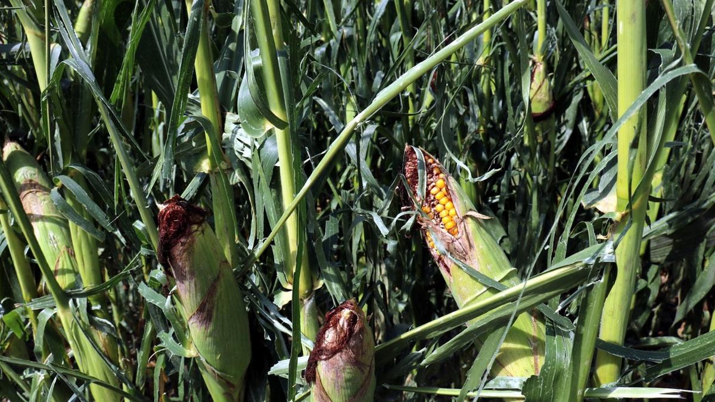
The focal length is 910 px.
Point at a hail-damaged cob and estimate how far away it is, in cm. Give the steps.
Position in the image: (471, 250)
Edges: (408, 145), (535, 373)
Span in pixels = √((535 - 408)² + (373 - 145)²) = 261 px
True span ≈ 23.7 cm
Depth = focal length · true span / span in pixels = 910 · 23.7 / 261 = 82.6 cm
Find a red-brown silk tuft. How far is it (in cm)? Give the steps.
Position in the image: (335, 345)
Edges: (305, 380), (354, 301)
Span in pixels = √((354 - 305)² + (380 - 301)²) = 93 px
True span ≈ 8.2 cm
Depth = focal length · true span / span in pixels = 910 · 8.2 / 93 = 80.2 cm
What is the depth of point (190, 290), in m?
0.837
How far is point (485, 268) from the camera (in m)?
0.823
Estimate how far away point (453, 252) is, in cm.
83.3
